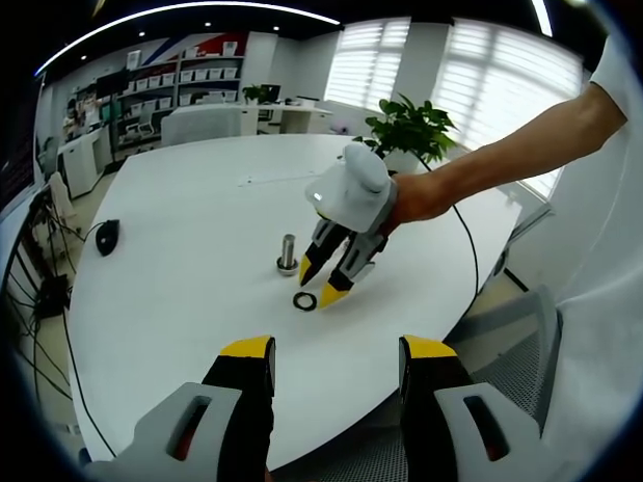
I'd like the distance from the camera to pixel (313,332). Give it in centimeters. 26.9 cm.
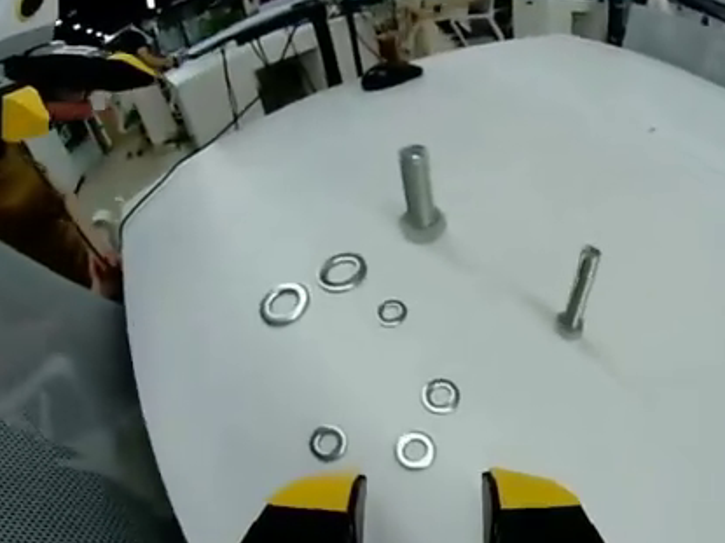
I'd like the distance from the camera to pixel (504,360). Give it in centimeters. 17.3 cm.
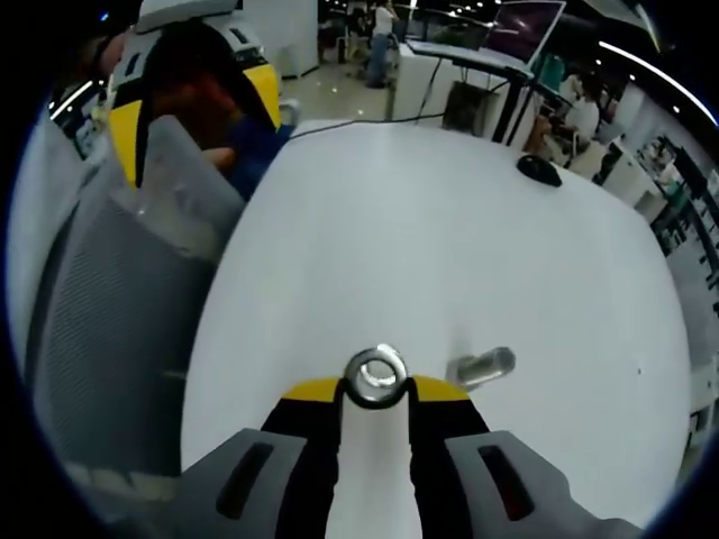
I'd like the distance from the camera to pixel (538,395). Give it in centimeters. 15.9 cm.
